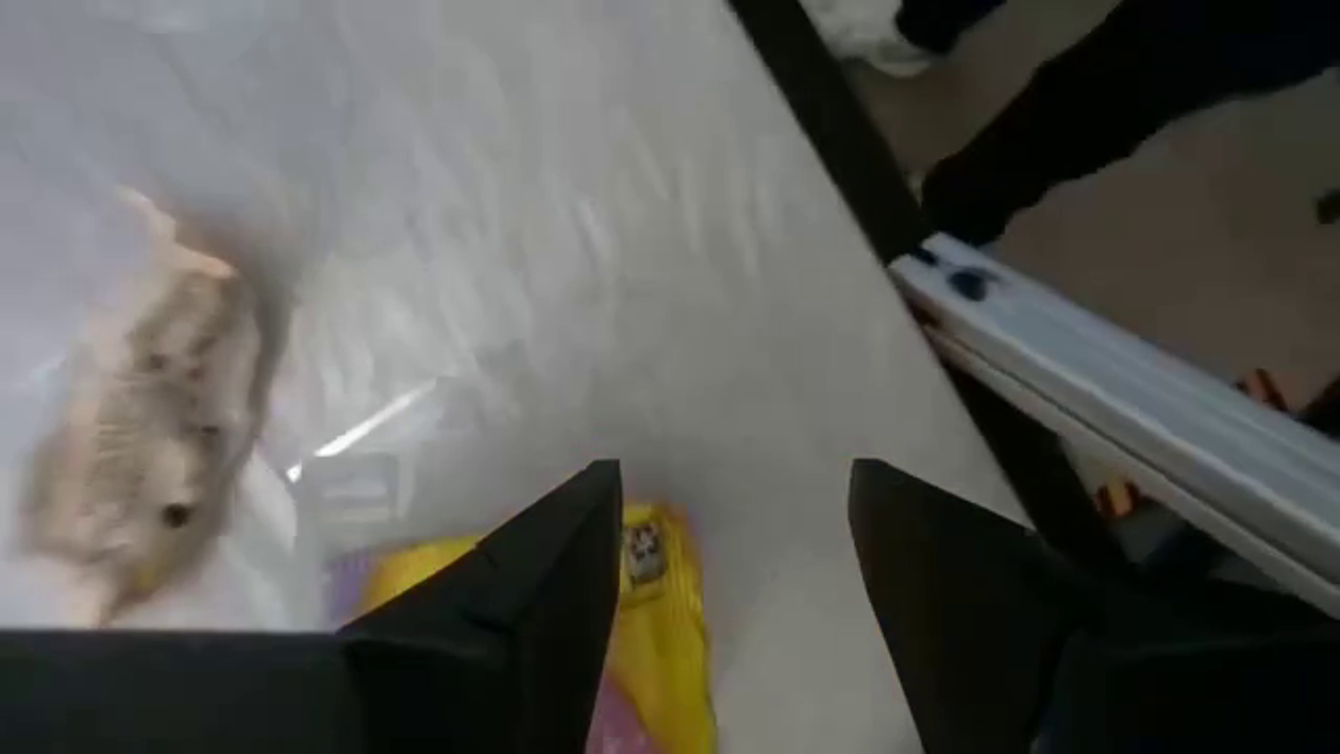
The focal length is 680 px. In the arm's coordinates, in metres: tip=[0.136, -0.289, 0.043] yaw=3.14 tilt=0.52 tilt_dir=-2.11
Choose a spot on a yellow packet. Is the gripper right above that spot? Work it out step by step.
Yellow packet: at (654, 614)
Where the gripper would land: (666, 487)
Offset right in the image ≈ -0.005 m
Offset up in the image ≈ -0.026 m
Image right, in the arm's axes = (cos(yaw), sin(yaw)) = (cos(3.14), sin(3.14)) = (-1.000, 0.002)
Image up, in the arm's axes = (-sin(yaw), cos(yaw)) = (-0.002, -1.000)
Move = offset right × image right + offset up × image up = -0.005 × (-1.000, 0.002) + (-0.026) × (-0.002, -1.000) = (0.005, 0.026) m
Target = tip + move = (0.136, -0.289) + (0.005, 0.026) = (0.141, -0.263) m
Distance to move = √(0.005² + 0.026²) = 0.026 m
Lined up (within 0.02 m)? 0.026 ≥ 0.02, so no
